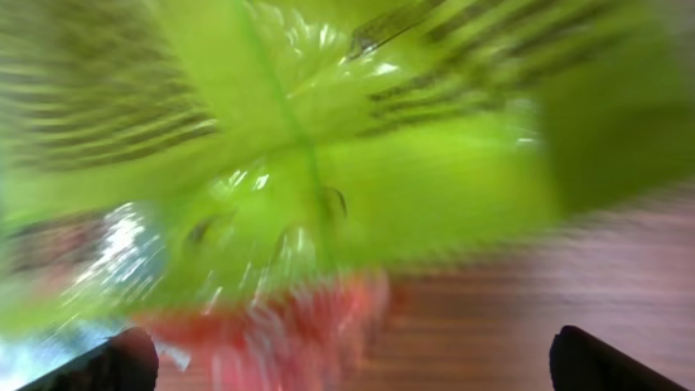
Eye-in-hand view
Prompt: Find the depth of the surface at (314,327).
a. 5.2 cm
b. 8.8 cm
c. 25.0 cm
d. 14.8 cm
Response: d.

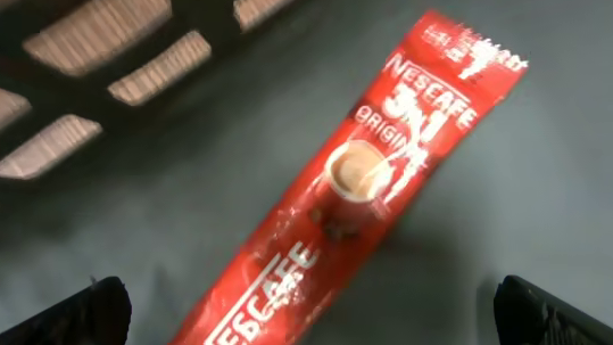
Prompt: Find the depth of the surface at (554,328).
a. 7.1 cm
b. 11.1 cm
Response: a.

